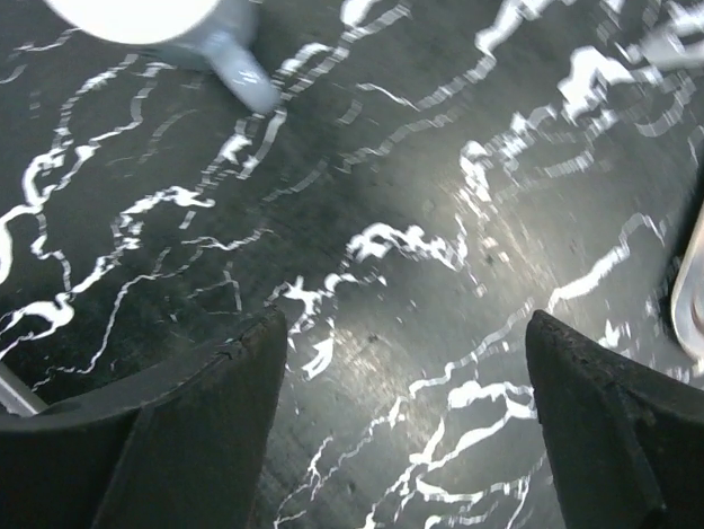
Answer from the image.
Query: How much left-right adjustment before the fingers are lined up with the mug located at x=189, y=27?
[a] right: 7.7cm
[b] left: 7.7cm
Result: [b]
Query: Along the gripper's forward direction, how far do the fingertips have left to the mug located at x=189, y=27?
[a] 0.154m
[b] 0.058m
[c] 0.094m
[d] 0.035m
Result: [c]
